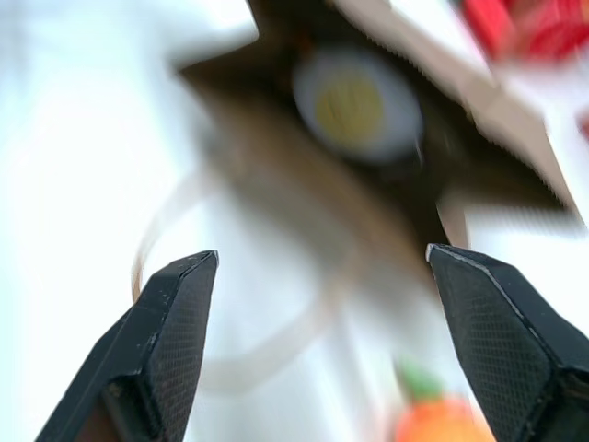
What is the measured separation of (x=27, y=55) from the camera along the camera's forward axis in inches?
9.31

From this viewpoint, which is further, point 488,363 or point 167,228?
point 167,228

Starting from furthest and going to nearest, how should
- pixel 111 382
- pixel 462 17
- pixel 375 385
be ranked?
pixel 462 17
pixel 375 385
pixel 111 382

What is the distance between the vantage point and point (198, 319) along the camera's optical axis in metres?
0.085

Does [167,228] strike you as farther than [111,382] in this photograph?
Yes

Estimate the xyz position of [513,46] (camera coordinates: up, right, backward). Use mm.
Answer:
(207, 264, -424)

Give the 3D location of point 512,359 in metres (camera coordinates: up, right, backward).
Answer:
(-0.025, 0.041, -0.066)

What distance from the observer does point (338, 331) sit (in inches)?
8.38

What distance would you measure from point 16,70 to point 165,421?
0.858 ft

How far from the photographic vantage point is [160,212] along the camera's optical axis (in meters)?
0.218

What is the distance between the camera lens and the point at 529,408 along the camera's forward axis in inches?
2.45

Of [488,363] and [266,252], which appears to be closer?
[488,363]

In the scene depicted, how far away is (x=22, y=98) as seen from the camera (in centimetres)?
22.4

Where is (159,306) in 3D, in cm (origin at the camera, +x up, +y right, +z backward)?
(-1.6, -2.5, -6.9)

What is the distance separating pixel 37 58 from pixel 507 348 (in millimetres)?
299

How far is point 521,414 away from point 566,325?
0.018m

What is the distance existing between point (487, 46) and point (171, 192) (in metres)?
0.417

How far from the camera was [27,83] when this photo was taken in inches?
9.00

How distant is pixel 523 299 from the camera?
0.067 meters

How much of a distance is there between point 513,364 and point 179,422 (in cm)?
6.4

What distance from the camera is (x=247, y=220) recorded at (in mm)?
226

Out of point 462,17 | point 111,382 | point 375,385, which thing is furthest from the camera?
point 462,17

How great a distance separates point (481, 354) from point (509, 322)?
1.3 cm
